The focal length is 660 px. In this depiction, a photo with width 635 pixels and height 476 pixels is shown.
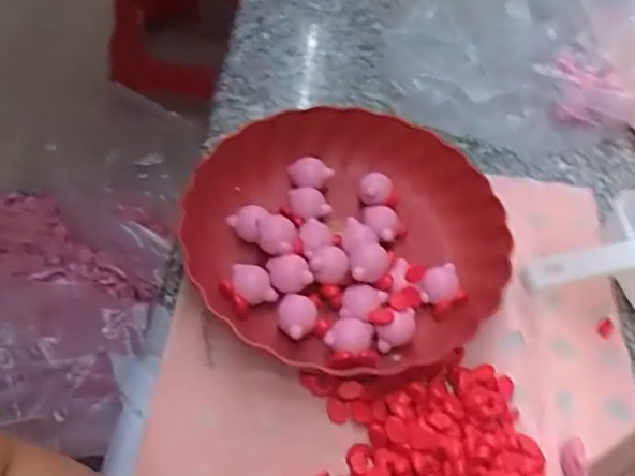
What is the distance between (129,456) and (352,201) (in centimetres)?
27.1

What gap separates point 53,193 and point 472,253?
3.141 ft

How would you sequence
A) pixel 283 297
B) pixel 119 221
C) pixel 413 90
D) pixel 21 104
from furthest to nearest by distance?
pixel 21 104, pixel 119 221, pixel 413 90, pixel 283 297

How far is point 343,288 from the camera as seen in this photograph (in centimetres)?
49.2

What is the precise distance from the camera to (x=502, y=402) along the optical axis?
0.438 m

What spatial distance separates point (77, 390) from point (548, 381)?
28.00 inches

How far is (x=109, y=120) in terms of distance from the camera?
141.7 cm

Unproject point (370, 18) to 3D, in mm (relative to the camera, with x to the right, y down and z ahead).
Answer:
(58, -239, 717)

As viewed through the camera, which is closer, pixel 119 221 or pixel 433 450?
pixel 433 450

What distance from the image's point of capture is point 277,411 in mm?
469

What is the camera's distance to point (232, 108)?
2.073ft

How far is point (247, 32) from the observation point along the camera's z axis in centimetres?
70.0

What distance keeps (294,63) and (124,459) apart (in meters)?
0.419

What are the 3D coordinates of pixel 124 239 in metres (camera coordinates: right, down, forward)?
(-0.325, 0.003, 1.131)

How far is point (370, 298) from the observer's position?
48.3 cm

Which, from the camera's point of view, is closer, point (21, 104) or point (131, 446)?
point (131, 446)

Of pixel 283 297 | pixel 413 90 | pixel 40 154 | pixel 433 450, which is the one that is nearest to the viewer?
pixel 433 450

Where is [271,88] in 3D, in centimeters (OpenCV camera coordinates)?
(-4.5, -14.8, 65.8)

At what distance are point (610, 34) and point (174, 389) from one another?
19.95 inches

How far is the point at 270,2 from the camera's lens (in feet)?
2.473

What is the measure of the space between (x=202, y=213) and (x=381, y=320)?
0.193 meters

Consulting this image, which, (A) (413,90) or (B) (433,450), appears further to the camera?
(A) (413,90)

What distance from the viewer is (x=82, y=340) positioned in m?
1.020
